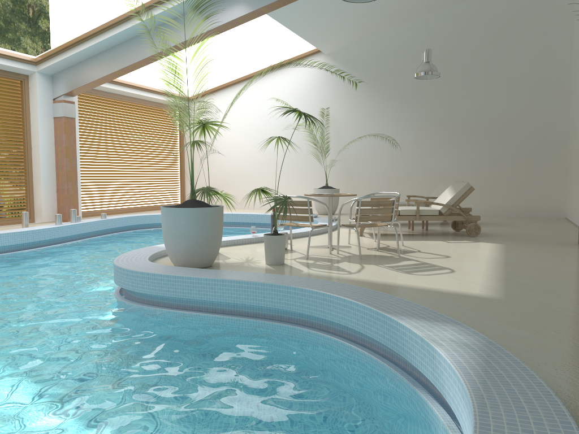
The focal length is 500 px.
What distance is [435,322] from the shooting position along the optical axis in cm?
302

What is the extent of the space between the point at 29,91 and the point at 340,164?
7.40m

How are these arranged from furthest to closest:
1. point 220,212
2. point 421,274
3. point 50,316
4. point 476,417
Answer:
1. point 220,212
2. point 421,274
3. point 50,316
4. point 476,417

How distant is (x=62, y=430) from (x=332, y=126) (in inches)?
457

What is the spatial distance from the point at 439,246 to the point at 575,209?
180 inches

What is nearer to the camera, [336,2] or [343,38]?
[336,2]

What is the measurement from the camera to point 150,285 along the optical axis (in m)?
4.63

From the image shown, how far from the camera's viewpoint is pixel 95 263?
7076mm

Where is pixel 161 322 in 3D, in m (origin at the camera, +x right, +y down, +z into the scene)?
(-1.06, 0.88, 4.18)

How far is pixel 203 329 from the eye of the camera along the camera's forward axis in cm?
401

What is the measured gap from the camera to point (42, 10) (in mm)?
20557

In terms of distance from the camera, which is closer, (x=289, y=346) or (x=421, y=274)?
(x=289, y=346)

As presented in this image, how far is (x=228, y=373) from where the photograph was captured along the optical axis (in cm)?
312

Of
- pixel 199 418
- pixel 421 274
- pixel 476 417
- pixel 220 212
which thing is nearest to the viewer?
pixel 476 417

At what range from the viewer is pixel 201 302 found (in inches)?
179

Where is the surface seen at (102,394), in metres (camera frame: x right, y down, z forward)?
(-1.05, 1.00, 2.82)

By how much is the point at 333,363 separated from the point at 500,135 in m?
10.0

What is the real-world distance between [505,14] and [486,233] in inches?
235

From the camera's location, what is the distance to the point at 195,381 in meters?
2.99

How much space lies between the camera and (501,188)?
11.8 m

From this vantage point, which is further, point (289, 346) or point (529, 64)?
point (529, 64)

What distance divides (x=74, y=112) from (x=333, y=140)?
6.33m

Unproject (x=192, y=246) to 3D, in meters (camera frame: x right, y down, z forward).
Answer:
(-0.98, 0.30, 5.08)
